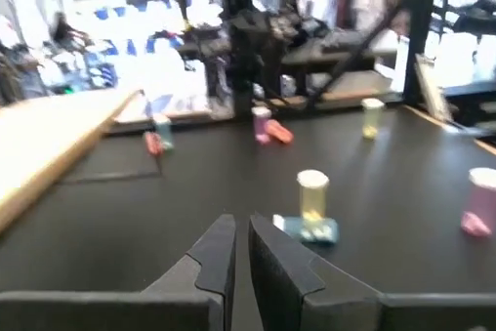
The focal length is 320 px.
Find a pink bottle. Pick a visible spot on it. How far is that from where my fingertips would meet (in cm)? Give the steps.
Where the fingertips would meet: at (239, 234), depth ≈ 11.0 cm
Pink bottle: at (493, 184), depth ≈ 28.1 cm
Forward = object depth - fingertip depth = 28.1 - 11.0 = 17.1 cm
Right of the fingertips ≈ 24.5 cm
Down from the fingertips ≈ -1.4 cm
Straight-line distance = √(forward² + right² + down²) = √(17.1² + 24.5² + (-1.4)²) = 29.9 cm
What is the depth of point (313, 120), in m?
0.669
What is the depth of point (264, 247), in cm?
8.3
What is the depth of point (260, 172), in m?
0.488
